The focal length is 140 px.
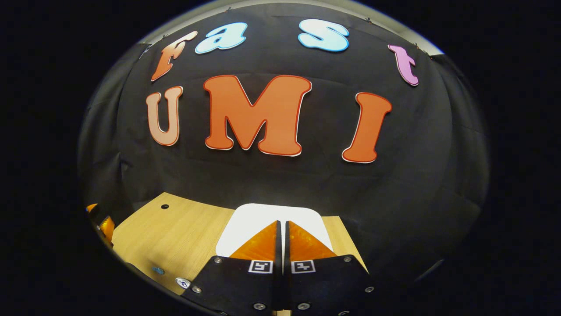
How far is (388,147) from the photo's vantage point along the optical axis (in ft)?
1.380

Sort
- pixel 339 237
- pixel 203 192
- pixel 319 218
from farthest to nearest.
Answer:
pixel 203 192 > pixel 339 237 > pixel 319 218

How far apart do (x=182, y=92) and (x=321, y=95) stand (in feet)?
1.573

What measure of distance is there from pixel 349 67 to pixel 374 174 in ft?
1.515

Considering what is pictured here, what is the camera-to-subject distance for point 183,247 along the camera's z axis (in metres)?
0.321

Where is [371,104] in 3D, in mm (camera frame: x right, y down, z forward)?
(296, -217, 356)

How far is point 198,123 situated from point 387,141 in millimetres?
689

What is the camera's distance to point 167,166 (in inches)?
20.57

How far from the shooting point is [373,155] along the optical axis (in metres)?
0.442

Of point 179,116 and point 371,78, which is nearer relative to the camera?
point 371,78

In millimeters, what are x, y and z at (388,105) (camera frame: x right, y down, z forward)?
(375, -225, 350)

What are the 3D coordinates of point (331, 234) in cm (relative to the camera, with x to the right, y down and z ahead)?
(21.1, 34.5, 49.9)

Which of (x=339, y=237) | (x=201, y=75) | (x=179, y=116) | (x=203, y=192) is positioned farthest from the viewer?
(x=203, y=192)

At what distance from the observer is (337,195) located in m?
0.541

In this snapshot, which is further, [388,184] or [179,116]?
[388,184]

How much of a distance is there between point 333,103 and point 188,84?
501 mm

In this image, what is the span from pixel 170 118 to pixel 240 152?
1.146 ft

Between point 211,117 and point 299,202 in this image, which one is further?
point 299,202

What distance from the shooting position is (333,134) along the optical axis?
419mm

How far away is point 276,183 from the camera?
52.0 centimetres

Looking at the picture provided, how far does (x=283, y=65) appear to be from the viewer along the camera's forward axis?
0.324 meters

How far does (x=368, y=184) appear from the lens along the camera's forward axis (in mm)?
506

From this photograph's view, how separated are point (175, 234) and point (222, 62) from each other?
73.5cm
